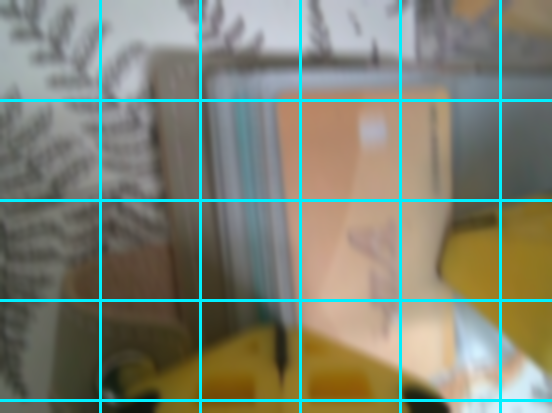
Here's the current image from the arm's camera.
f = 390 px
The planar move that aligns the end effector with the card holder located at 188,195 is 2 cm left and 4 cm up.
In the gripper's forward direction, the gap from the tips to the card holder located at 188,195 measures 1 cm.
